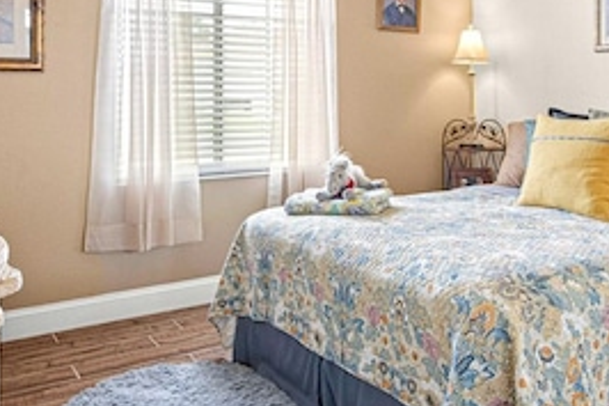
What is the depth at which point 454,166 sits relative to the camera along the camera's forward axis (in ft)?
14.7

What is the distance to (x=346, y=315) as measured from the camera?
2.27m

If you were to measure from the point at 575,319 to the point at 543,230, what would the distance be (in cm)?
62

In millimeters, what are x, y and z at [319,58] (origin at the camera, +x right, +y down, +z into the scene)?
(97, -892, 4018)

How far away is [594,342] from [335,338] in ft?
2.73

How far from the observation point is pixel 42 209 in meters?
3.46

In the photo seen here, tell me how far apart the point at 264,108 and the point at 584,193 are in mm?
1957

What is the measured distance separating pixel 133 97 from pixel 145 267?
92 centimetres

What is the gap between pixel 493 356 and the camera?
1.74 meters

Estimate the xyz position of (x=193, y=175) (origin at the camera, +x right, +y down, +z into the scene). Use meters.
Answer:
(-0.60, -0.17, 3.74)

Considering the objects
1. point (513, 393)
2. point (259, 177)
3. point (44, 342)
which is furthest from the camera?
point (259, 177)

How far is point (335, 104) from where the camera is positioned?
4.11 metres

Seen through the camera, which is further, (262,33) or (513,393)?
(262,33)

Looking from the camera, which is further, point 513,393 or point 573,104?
point 573,104

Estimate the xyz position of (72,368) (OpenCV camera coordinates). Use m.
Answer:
(-0.98, 0.68, 3.09)

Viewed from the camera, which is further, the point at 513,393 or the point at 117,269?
the point at 117,269

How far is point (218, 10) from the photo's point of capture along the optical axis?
375 cm

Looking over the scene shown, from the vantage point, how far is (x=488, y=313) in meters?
1.76

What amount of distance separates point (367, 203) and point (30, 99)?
1.78m

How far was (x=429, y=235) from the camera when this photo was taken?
7.85 feet

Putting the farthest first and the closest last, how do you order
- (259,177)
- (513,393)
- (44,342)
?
(259,177)
(44,342)
(513,393)

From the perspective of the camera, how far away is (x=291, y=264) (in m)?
2.58

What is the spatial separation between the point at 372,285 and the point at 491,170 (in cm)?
262
